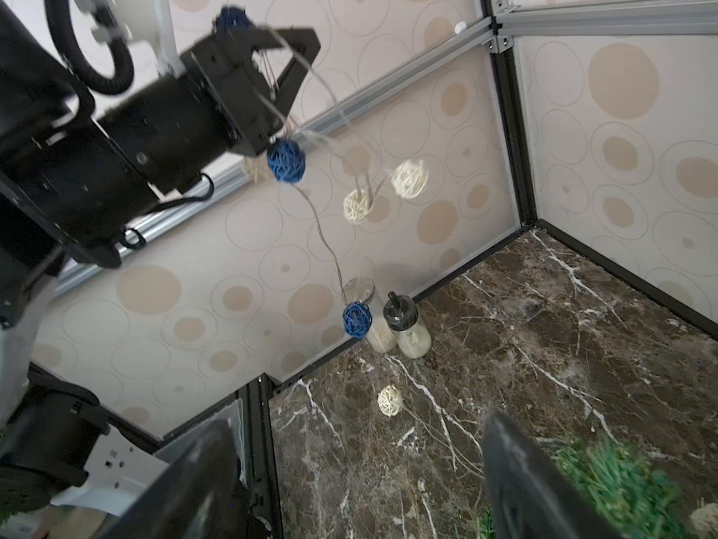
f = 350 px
The in-plane displacement between the gripper axis and the blue ball located at <284, 156> amounts to 0.048 meters to the left and 0.031 meters up.
For the fingertips to be even with the blue ball located at <284, 156>, the arm must advance 0.157 meters.
